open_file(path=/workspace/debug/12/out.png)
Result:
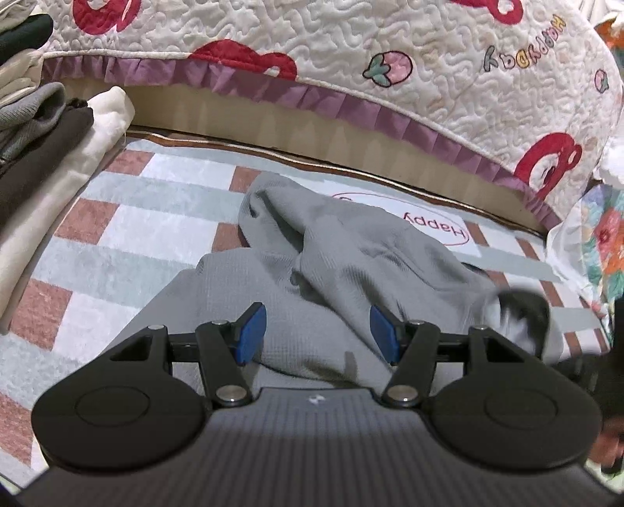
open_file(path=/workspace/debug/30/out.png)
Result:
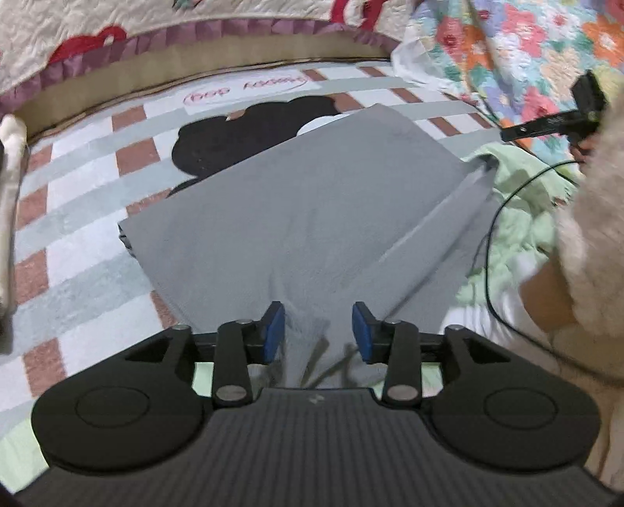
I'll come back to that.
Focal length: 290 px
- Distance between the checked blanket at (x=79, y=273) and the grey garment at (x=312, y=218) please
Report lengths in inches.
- 11.9 inches.
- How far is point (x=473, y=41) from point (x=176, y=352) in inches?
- 41.7 inches.
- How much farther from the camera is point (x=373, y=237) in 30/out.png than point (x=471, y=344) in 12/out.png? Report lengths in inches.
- 10.6 inches.
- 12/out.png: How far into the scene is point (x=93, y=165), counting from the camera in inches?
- 12.2 inches.
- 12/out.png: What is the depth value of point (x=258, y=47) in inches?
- 13.7 inches.
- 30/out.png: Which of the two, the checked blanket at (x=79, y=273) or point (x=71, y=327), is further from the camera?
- The checked blanket at (x=79, y=273).
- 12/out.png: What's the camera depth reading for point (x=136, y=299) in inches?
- 9.3 inches.
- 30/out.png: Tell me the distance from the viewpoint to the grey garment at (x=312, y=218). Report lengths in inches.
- 13.7 inches.
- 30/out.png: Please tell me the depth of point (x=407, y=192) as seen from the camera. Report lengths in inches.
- 15.9 inches.
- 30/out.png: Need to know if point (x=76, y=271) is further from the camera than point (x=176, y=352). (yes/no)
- Yes.
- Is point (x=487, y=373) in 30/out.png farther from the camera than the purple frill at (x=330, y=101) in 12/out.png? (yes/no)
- No.
